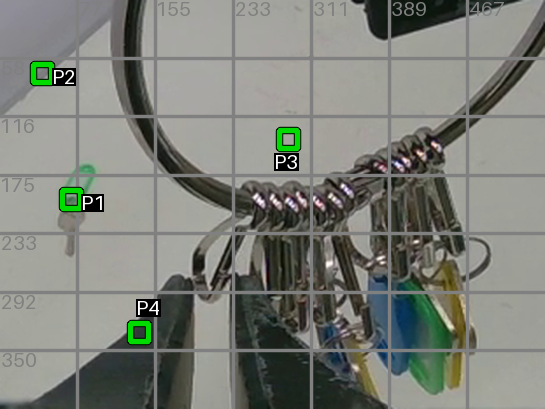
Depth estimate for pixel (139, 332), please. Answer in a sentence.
From the viewpoint of this photo, pixel (139, 332) is 0.106 m away.
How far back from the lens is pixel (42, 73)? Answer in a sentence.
From where the picture was taken, pixel (42, 73) is about 0.751 m away.
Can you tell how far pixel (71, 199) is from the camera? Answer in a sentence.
In this image, the depth of pixel (71, 199) is roughly 0.622 m.
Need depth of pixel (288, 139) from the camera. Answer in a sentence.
The distance from the camera to pixel (288, 139) comes out to 0.616 m.
